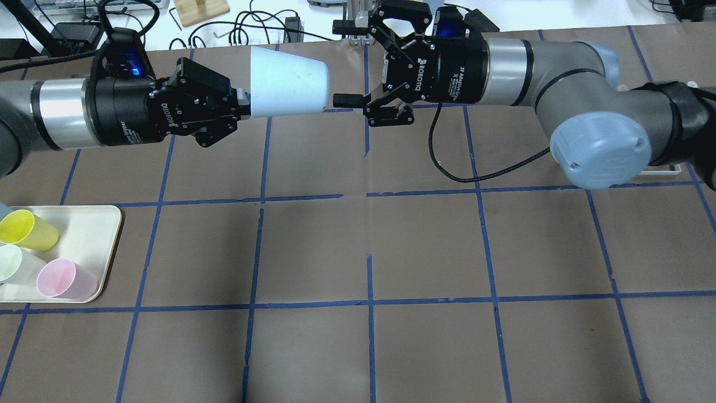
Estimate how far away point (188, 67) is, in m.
0.406
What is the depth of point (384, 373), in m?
0.724
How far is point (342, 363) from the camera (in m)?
0.742
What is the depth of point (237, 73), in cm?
40.8
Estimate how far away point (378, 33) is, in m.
0.418
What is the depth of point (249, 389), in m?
0.731
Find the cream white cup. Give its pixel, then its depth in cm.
(18, 265), 78.2 cm
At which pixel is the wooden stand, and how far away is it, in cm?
(189, 12), 126.0 cm
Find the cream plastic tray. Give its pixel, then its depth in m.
(10, 291), 0.831 m
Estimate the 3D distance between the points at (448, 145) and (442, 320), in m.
0.403
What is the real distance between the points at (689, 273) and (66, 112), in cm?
104.8
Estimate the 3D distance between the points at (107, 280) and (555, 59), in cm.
91.0
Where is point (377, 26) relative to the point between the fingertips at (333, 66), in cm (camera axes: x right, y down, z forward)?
4.9, -2.6, -4.6
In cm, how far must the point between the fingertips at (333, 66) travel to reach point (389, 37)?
7.6
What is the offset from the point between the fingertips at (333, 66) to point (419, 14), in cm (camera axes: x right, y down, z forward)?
9.3, -3.4, -5.5
